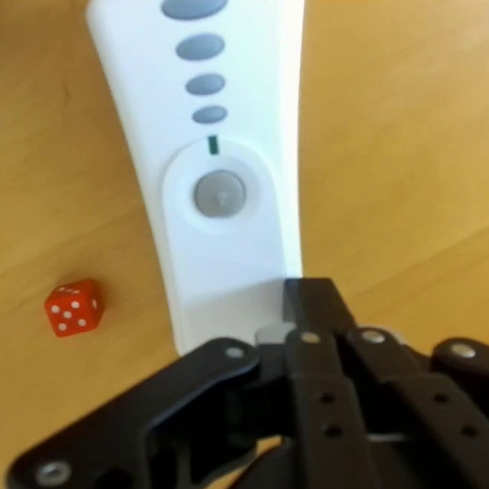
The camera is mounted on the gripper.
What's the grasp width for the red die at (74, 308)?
0.8 inches
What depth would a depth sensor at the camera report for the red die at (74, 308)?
7.8 inches
